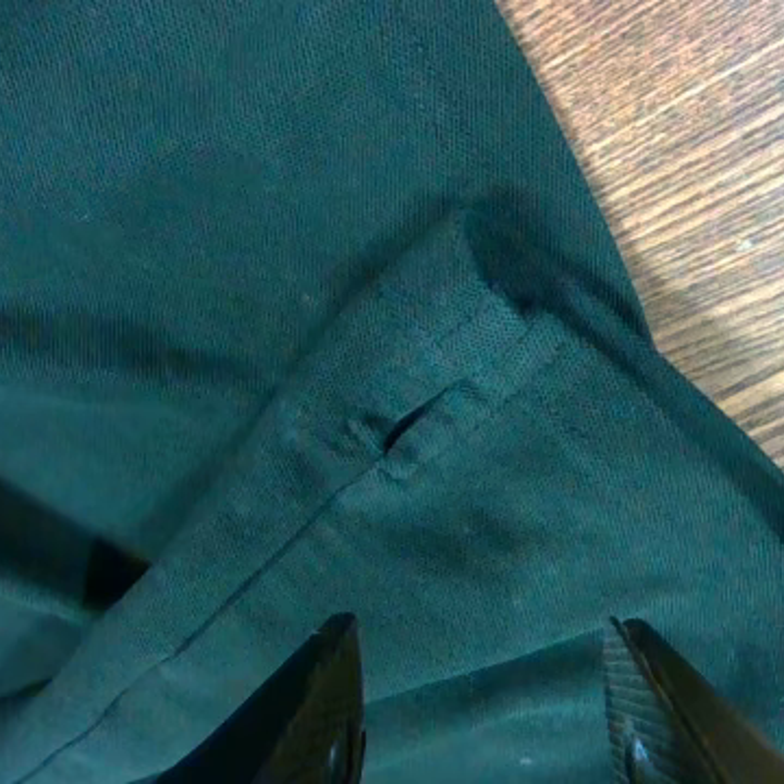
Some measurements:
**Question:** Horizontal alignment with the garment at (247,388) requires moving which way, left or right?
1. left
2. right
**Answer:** 1. left

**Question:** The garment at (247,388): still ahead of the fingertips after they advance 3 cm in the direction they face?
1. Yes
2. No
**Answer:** 1. Yes

